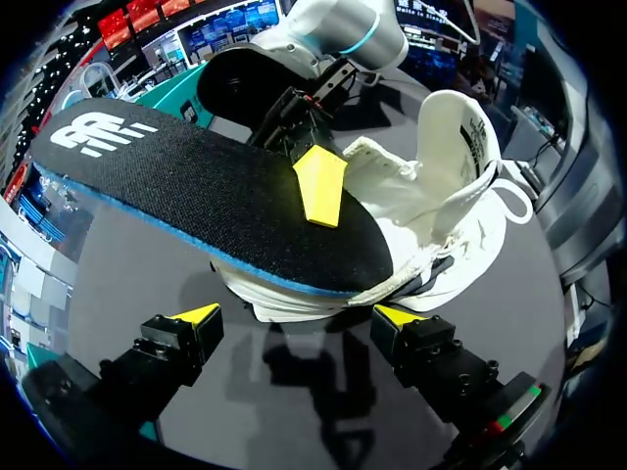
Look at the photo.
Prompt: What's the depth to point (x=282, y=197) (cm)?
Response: Close to 9.6 centimeters.

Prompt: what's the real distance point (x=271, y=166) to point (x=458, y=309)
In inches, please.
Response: I get 8.5 inches.

